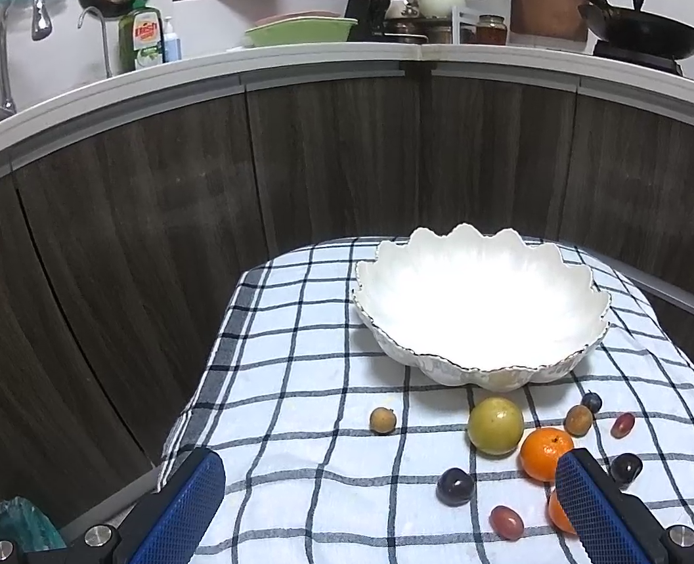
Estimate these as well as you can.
Prompt: Give me the range from the camera to the checked cloth at <328, 480>. Use a full sentence.
Response: The distance from the camera to the checked cloth at <328, 480> is 11.3 inches.

Prompt: Measure how far the kitchen counter at <328, 57> and the dish soap bottle at <147, 38> are from each other. Use a full sentence.
Response: The dish soap bottle at <147, 38> lies at a distance from the kitchen counter at <328, 57> of about 20.6 inches.

Prompt: Now determine: the kitchen counter at <328, 57> or the dish soap bottle at <147, 38>, which is farther from the camera? Use a full sentence.
Response: Of the kitchen counter at <328, 57> and the dish soap bottle at <147, 38>, the one with the larger depth is the dish soap bottle.

Prompt: How much is the distance from the white scalloped bowl at <479, 310> to the green-yellow fruit at <496, 425>? Use a full sentence.
Response: The actual distance between the white scalloped bowl at <479, 310> and the green-yellow fruit at <496, 425> is close to 8.3 inches.

Prompt: how much farther is the white scalloped bowl at <479, 310> compared to the green-yellow fruit at <496, 425>
Use a full sentence.
Response: The front-to-back separation from the green-yellow fruit at <496, 425> back to the white scalloped bowl at <479, 310> is 7.5 inches.

Prompt: Can you tell how far the surface at <605, 431> is from the camera? Use a full sentence.
Response: Measured from the camera, the surface at <605, 431> is 11.7 inches away.

Prompt: Quick one: depth of the surface at <509, 343>? Use a full sentence.
Response: In camera coordinates, the surface at <509, 343> has a depth of 16.3 inches.

